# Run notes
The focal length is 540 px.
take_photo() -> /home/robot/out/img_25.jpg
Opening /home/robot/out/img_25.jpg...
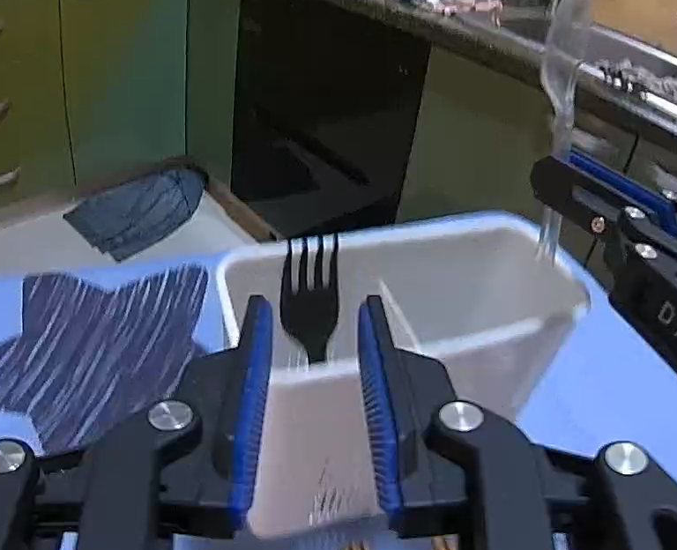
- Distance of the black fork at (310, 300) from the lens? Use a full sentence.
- Looking through the camera, the black fork at (310, 300) is about 22.6 centimeters away.
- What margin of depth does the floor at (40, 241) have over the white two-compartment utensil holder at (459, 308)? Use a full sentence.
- Measured from the camera, the floor at (40, 241) sits behind the white two-compartment utensil holder at (459, 308) by 119.5 centimeters.
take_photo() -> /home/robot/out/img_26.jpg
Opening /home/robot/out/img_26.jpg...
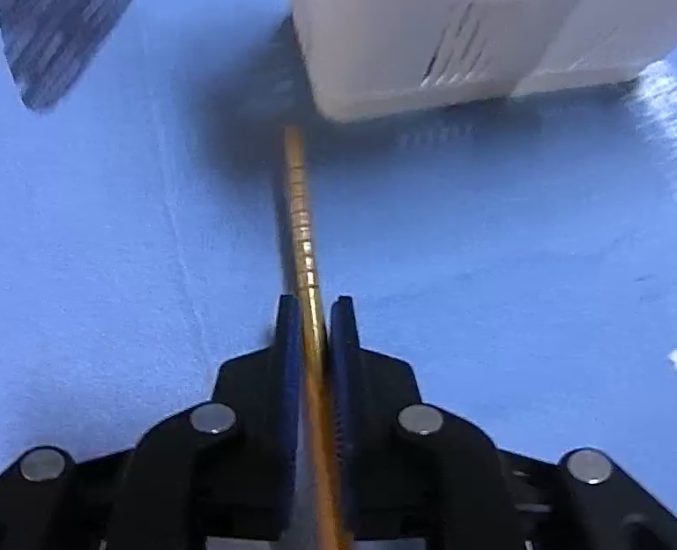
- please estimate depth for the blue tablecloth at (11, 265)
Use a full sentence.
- Looking through the camera, the blue tablecloth at (11, 265) is about 14.4 centimeters away.
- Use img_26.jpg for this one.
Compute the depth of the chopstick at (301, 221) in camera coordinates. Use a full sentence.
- Along the camera's viewing axis, the chopstick at (301, 221) is 14.8 centimeters out.
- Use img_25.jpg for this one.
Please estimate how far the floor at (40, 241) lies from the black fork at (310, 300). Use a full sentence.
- From the floor at (40, 241) to the black fork at (310, 300) it is 151.7 centimeters.
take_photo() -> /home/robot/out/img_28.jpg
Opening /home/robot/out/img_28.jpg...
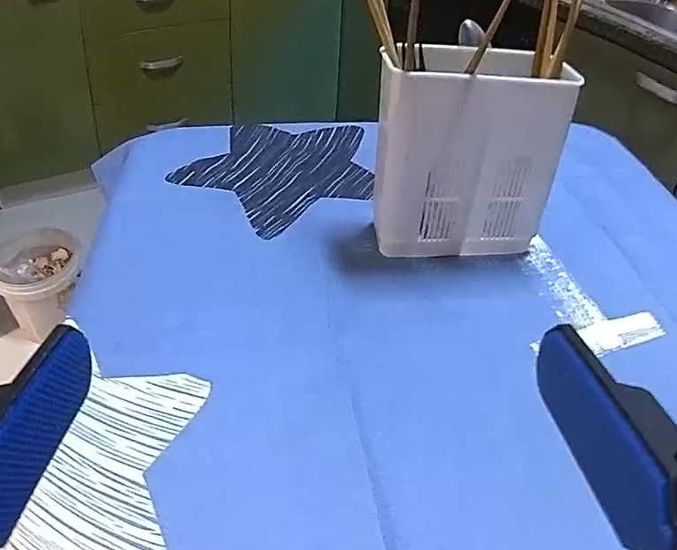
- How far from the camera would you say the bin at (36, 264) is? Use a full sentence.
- The bin at (36, 264) appears at a camera distance of 122.1 centimeters.
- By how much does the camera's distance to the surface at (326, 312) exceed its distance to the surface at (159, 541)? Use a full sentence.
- The surface at (326, 312) is more remote from the camera than the surface at (159, 541) by 13.8 centimeters.
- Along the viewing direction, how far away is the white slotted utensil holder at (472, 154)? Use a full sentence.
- From the viewpoint of this photo, the white slotted utensil holder at (472, 154) is 37.2 centimeters away.
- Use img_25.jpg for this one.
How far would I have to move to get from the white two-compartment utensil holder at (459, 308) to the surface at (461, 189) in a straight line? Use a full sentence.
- The vector from the white two-compartment utensil holder at (459, 308) to the surface at (461, 189) has a length of 74.9 centimeters.
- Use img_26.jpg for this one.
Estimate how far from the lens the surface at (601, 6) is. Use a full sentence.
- The depth of the surface at (601, 6) is 12.3 centimeters.
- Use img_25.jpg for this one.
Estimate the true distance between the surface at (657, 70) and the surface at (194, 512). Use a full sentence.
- Measured point to point, the surface at (657, 70) and the surface at (194, 512) are 110.5 centimeters apart.
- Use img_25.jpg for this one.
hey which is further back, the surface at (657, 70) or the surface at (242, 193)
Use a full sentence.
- Between the surface at (657, 70) and the surface at (242, 193), the object deeper in the scene is the surface at (242, 193).
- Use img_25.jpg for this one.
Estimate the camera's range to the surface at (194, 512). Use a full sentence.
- The surface at (194, 512) appears at a camera distance of 6.9 centimeters.
